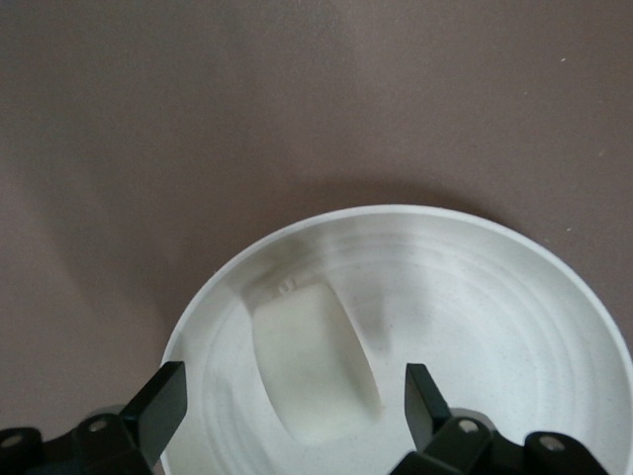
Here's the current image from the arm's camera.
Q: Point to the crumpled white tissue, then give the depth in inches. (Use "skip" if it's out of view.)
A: skip
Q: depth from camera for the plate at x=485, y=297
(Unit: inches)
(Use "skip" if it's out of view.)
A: about 6.5 in
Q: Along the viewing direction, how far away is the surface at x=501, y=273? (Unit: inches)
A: about 6.2 in
